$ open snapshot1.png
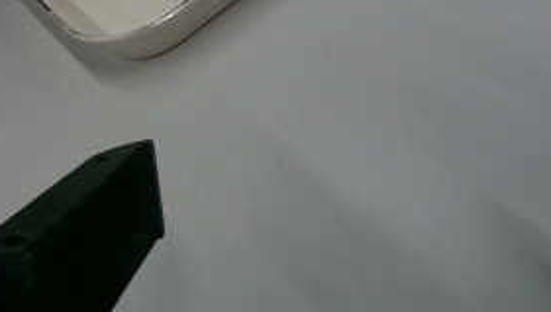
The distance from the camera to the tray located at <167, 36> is 16.9 cm.
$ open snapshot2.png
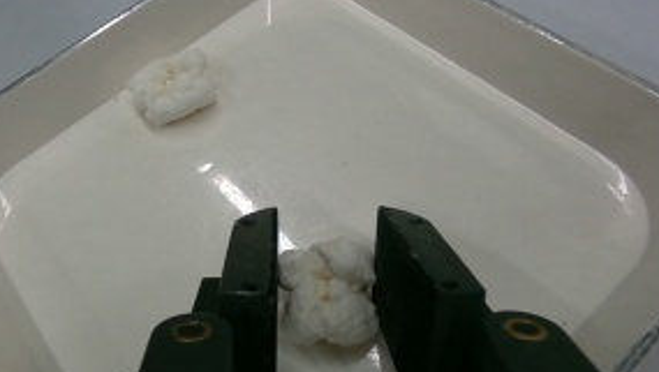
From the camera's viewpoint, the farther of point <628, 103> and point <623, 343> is point <628, 103>.
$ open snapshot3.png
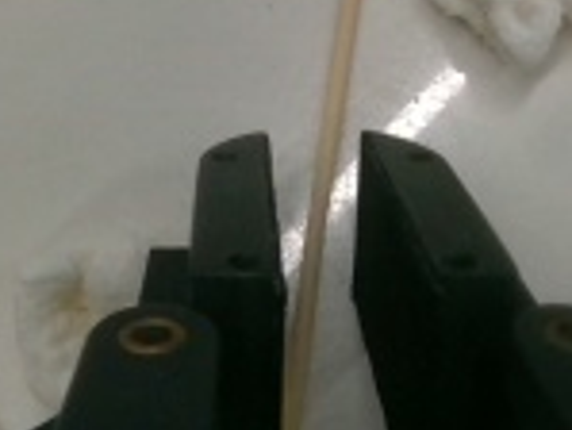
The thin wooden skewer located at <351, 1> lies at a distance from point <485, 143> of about 3.1 cm.
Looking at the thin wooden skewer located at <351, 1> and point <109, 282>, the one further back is the thin wooden skewer located at <351, 1>.
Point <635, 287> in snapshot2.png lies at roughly 10.5 cm from the camera.
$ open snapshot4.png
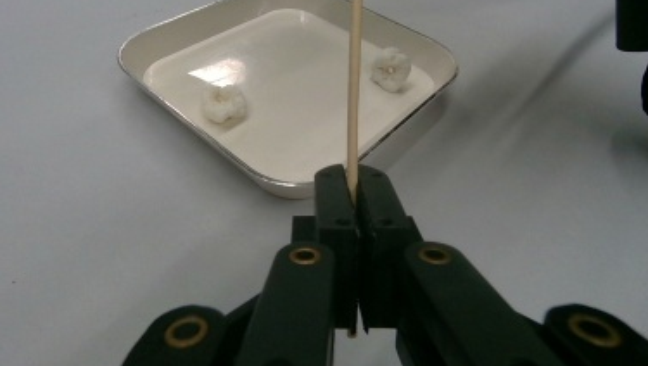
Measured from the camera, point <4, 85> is 19.6 cm away.
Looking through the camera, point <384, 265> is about 7.5 cm away.
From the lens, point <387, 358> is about 13.0 cm away.
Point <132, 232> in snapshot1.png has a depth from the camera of 8.4 cm.
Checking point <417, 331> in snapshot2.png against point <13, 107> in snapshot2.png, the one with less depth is point <417, 331> in snapshot2.png.
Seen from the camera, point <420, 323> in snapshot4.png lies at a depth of 6.5 cm.
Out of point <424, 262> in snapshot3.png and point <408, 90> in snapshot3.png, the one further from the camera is point <408, 90> in snapshot3.png.
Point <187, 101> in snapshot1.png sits 16.2 cm from the camera.
